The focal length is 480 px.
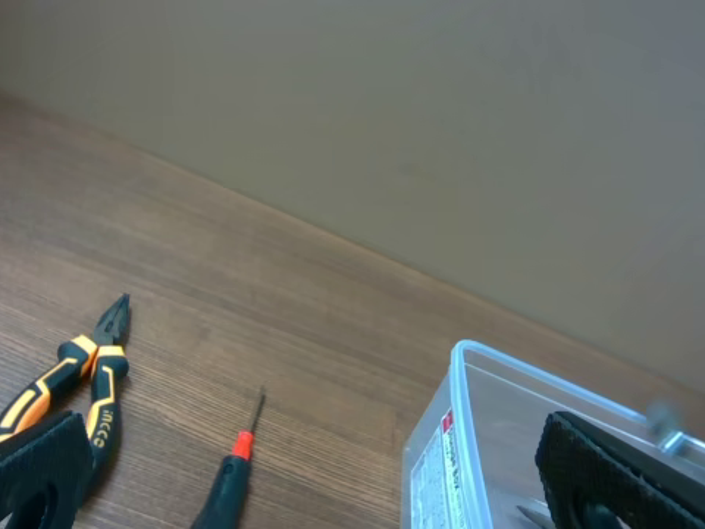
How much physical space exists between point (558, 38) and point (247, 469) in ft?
1.714

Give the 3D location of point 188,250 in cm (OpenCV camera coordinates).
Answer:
(-16.0, -1.4, 45.6)

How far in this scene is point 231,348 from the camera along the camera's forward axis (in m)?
0.365

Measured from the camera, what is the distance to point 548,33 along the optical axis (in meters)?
0.523

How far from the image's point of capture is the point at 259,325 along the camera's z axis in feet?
1.323

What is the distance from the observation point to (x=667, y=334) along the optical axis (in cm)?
66.1

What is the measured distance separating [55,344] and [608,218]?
0.600 m

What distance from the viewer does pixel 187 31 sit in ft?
1.804

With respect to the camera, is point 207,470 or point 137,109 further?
point 137,109

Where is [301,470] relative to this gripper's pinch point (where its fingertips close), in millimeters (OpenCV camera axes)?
(-25, 96, 203)

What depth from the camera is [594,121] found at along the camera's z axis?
55.6 cm

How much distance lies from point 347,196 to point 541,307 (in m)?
0.303

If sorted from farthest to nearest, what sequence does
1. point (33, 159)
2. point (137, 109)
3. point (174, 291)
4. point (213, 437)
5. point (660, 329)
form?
point (660, 329), point (137, 109), point (33, 159), point (174, 291), point (213, 437)

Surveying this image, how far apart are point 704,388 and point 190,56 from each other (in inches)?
32.12

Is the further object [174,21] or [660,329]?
[660,329]

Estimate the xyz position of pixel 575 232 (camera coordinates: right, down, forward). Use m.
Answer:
(0.276, -0.039, 0.613)

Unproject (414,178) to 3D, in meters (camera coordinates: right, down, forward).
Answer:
(0.076, -0.107, 0.601)

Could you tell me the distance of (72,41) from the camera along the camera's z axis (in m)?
0.565

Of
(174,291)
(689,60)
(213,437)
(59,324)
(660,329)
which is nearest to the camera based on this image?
(213,437)

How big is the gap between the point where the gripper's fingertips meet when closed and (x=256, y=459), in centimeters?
22.0

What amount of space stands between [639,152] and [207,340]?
520 mm

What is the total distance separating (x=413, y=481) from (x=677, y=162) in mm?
497

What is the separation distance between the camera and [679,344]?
66.6 cm

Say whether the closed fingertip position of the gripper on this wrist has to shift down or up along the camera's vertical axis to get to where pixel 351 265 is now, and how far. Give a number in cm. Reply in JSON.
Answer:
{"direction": "up", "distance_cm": 3.3}

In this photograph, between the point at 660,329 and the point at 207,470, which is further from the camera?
the point at 660,329

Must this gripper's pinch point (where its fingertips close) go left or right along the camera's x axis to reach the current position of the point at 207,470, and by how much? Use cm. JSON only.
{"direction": "left", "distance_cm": 7.6}

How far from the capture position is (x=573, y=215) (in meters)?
0.604
